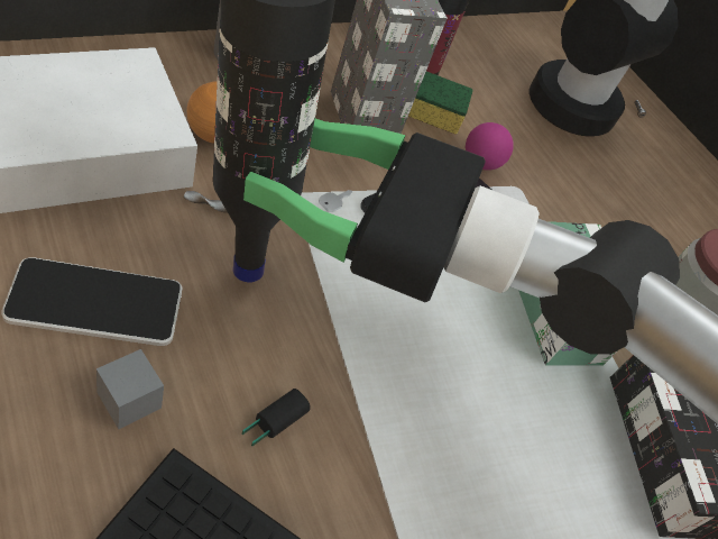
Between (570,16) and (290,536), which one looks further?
(570,16)

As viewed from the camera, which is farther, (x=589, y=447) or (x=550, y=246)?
(x=589, y=447)

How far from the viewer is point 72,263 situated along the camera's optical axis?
0.670 m

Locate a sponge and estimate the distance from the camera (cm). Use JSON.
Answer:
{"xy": [441, 102], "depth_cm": 90.9}

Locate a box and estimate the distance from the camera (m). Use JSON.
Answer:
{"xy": [80, 127], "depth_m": 0.695}

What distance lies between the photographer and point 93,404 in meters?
0.592

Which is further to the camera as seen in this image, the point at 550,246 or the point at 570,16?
the point at 570,16

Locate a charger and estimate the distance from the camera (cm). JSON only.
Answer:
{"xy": [281, 414], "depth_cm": 61.0}

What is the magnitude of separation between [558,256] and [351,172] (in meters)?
0.353

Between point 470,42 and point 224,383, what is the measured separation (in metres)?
0.680

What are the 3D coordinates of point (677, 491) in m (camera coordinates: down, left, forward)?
(0.188, -0.270, 0.636)

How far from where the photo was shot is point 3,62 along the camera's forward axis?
723mm

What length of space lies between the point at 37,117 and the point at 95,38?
0.227m

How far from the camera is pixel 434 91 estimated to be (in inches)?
36.23

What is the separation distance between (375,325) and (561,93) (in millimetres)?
474

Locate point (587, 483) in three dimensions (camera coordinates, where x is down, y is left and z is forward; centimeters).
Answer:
(19.1, -20.4, 66.6)

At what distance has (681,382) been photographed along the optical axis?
497 millimetres

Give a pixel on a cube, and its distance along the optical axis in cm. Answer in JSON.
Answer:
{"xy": [129, 389], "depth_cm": 56.8}

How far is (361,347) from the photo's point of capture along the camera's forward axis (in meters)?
0.693

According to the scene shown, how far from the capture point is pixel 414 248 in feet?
1.709

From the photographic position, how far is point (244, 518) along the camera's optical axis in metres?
0.551
